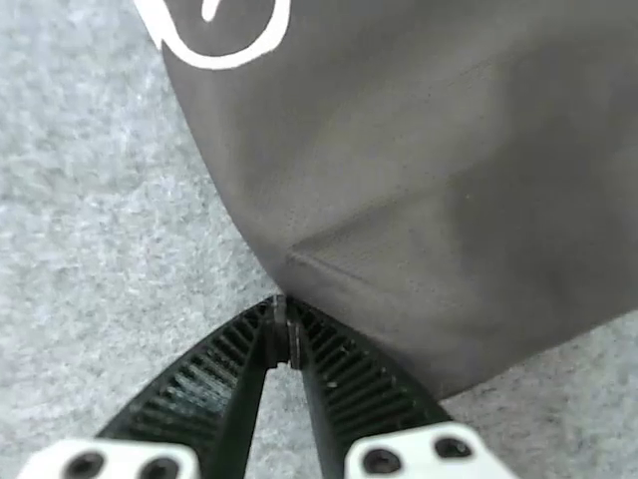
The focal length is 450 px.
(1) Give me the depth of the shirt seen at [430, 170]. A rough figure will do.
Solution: 13 centimetres
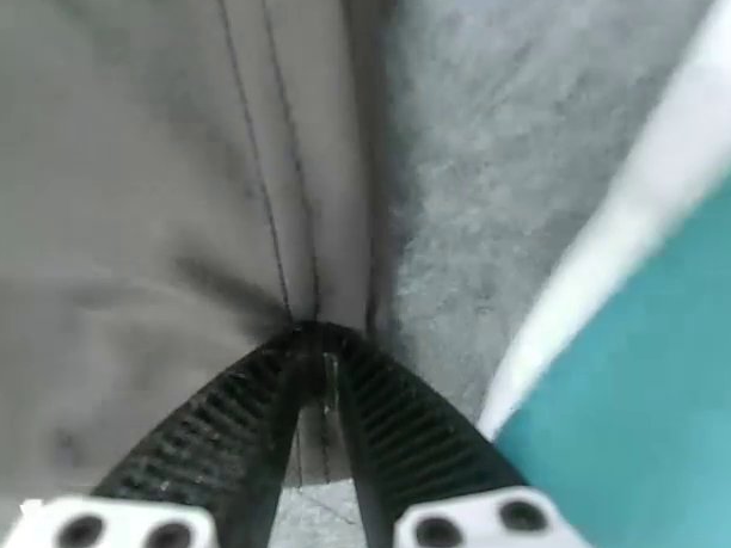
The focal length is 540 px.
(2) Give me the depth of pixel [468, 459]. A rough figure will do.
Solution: 9 centimetres
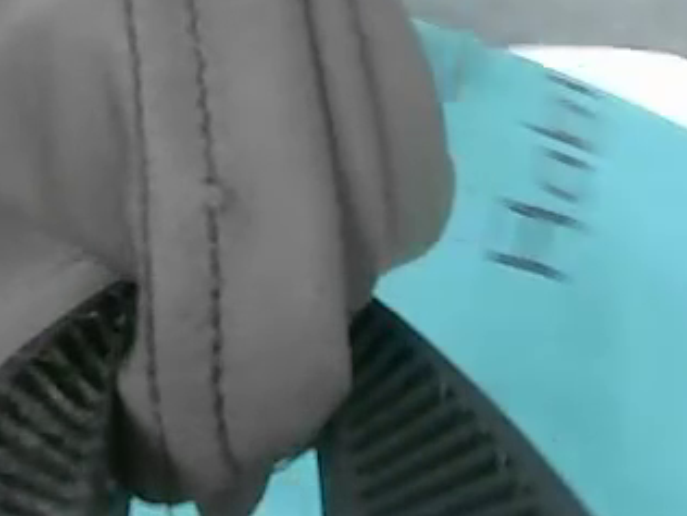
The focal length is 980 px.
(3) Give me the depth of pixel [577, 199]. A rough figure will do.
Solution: 23 centimetres
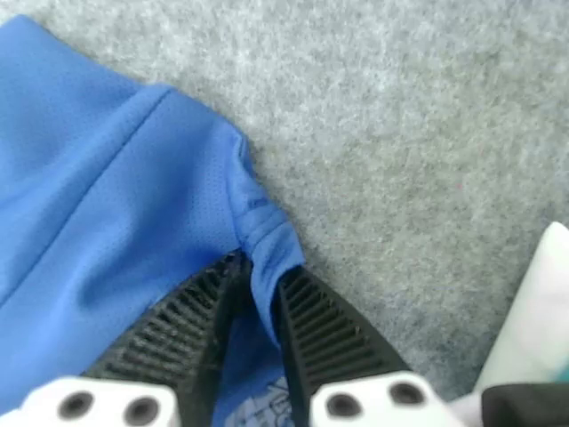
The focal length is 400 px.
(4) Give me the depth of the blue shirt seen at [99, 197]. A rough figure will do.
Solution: 12 centimetres
